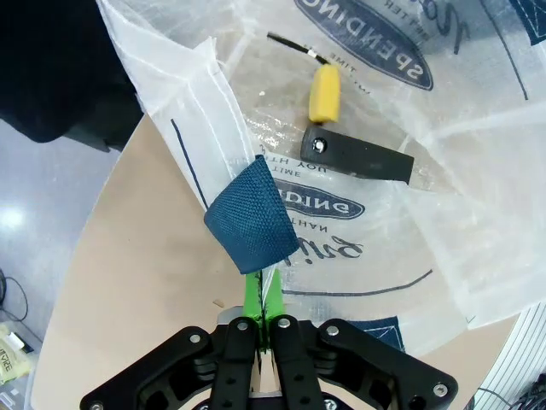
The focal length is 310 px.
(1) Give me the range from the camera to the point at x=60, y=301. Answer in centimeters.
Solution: Roughly 33.2 cm.
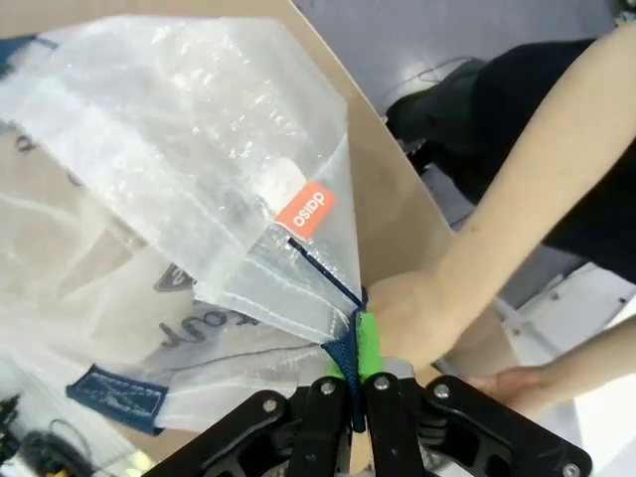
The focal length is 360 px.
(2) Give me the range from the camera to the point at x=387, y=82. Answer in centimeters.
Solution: Roughly 125.0 cm.
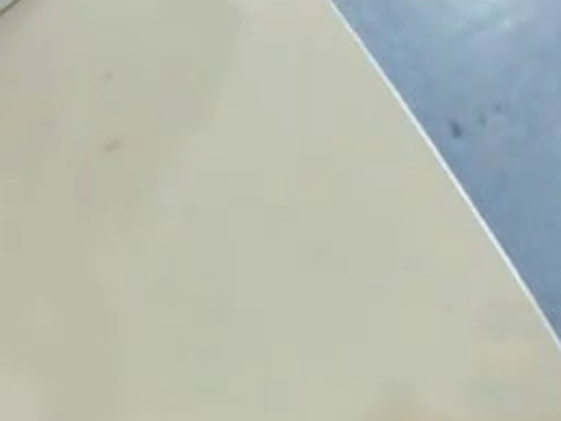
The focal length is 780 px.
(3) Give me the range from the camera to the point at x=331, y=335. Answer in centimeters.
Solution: Roughly 49.1 cm.
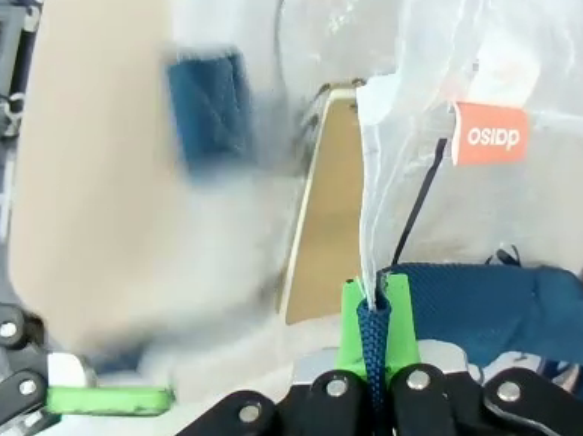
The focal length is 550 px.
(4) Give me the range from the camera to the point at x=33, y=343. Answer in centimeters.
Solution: Roughly 15.7 cm.
